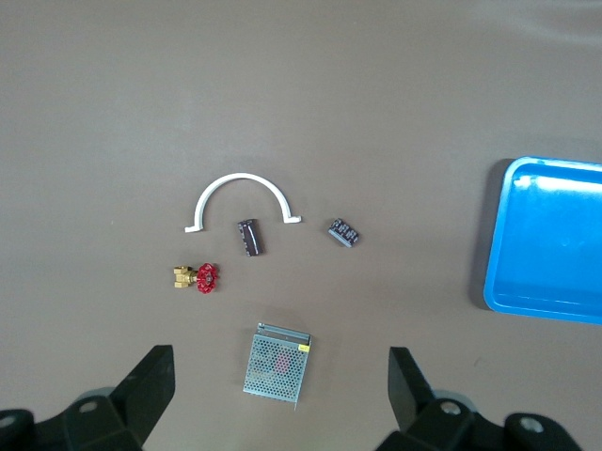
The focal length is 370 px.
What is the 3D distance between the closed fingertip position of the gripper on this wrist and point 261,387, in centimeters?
54.3

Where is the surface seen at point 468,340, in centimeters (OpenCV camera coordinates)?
(29.7, 20.1, 65.3)

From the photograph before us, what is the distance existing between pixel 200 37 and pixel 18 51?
1.049 feet

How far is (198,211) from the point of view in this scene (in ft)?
2.054

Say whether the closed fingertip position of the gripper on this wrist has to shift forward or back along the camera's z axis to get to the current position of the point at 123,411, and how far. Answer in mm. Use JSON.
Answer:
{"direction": "back", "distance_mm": 51}

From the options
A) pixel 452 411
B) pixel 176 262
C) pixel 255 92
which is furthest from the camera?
pixel 176 262

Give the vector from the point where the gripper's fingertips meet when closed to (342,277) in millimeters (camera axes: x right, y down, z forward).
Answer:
(79, 23, 485)

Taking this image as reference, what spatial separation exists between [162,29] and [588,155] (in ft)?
2.464

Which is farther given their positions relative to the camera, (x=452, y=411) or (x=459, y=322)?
(x=459, y=322)

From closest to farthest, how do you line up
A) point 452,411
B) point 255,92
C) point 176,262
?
point 452,411 < point 255,92 < point 176,262

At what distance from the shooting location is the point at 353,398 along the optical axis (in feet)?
2.214

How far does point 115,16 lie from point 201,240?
408 mm

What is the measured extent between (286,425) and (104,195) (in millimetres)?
541

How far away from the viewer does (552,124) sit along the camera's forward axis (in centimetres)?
60.5

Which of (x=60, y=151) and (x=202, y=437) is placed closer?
(x=60, y=151)

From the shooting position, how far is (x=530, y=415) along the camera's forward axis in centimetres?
9.8

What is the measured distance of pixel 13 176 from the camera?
65.2 centimetres

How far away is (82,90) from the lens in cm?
63.0

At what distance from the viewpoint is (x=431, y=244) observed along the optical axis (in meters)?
0.637

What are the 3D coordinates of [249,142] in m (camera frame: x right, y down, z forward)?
(-0.094, -0.151, 0.629)

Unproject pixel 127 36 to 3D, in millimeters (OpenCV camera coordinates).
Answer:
(-301, -330, 617)

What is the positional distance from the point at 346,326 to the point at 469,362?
0.767 ft

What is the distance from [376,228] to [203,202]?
0.996 feet

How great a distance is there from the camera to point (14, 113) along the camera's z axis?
2.096 feet

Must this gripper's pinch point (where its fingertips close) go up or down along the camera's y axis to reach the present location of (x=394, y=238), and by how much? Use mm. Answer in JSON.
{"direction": "up", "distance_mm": 47}

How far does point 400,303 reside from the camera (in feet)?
2.135
